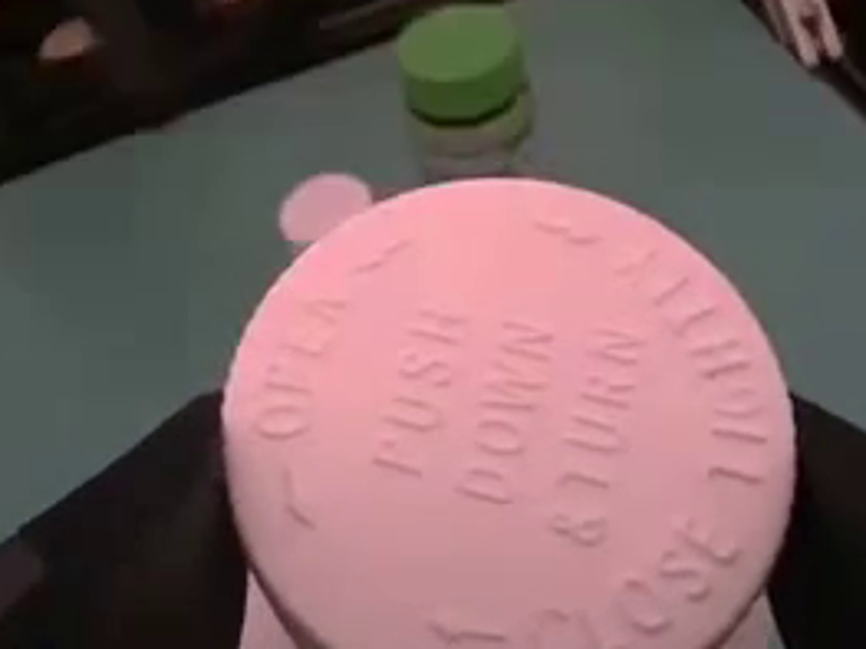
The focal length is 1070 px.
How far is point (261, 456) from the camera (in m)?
0.09
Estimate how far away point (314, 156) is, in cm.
48.4
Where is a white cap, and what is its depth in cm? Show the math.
Position in the image: (505, 429)
Opposite edges: (235, 512), (788, 512)
Size in the image = 788 − 235 = 553 px
Physical size ≈ 4.3 cm
Depth = focal length × physical size / size in the image = 1070 × 4.3 / 553 = 8.3 cm
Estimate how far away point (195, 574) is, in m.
0.08
